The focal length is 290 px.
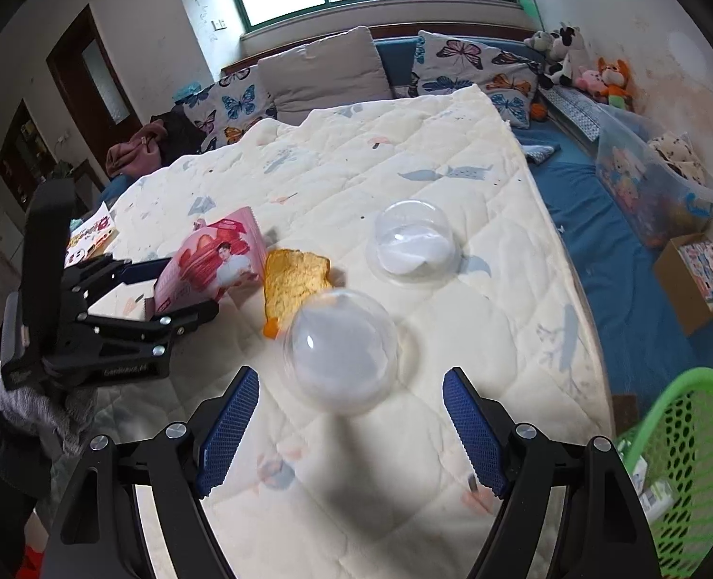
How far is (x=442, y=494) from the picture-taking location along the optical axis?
113mm

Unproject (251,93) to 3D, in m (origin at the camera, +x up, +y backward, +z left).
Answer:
(1.025, -1.208, 0.539)

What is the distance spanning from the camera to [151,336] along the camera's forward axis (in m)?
0.141

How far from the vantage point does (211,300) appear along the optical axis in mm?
197

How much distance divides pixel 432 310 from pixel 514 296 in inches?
2.22

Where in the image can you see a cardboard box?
(678, 286)

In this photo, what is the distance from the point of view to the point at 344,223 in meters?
0.244

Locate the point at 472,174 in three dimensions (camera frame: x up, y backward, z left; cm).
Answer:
(11.3, -25.4, -11.3)

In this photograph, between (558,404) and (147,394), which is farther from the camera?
(147,394)

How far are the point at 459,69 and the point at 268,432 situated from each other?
1.434 meters

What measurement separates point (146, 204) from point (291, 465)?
49.3cm

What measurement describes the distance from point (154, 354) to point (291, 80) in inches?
58.11

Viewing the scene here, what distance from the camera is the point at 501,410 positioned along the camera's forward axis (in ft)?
0.276

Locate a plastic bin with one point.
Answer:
[652,178]

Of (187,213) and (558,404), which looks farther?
(187,213)

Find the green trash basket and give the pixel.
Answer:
(676, 472)

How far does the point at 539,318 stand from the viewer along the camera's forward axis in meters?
0.157

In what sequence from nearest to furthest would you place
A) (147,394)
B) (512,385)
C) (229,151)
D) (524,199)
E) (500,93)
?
(512,385)
(147,394)
(524,199)
(229,151)
(500,93)

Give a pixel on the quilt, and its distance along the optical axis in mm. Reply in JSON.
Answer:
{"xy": [395, 144], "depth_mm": 313}

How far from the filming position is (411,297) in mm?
187

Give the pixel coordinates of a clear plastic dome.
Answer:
[340, 353]

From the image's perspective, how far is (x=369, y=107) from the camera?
37.8 centimetres
